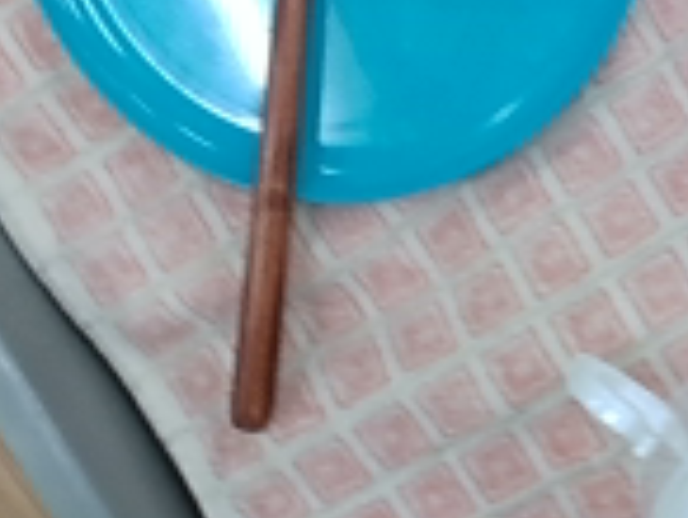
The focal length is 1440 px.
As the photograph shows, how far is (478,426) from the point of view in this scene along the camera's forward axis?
15.94 inches

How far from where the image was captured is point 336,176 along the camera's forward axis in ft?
1.326

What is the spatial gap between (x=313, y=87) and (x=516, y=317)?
0.277 feet

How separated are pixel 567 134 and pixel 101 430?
158mm

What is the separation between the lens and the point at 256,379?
405 mm

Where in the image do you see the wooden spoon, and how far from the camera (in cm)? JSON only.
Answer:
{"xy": [285, 110], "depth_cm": 39.7}

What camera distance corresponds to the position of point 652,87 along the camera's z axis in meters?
0.389

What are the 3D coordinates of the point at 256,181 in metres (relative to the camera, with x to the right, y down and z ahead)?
(-0.023, -0.021, 0.402)

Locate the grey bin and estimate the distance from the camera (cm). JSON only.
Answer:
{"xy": [101, 501], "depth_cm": 40.7}

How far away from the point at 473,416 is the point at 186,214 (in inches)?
3.98

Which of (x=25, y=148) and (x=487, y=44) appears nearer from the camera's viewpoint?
(x=487, y=44)

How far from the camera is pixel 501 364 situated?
0.399m

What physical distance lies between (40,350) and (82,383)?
0.053 feet

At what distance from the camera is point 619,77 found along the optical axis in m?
0.389

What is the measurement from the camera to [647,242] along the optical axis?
390mm

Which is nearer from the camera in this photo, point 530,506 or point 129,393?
point 530,506

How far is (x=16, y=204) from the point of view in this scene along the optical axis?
17.16 inches

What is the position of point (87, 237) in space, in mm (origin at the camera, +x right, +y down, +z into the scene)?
(-73, -6, 431)
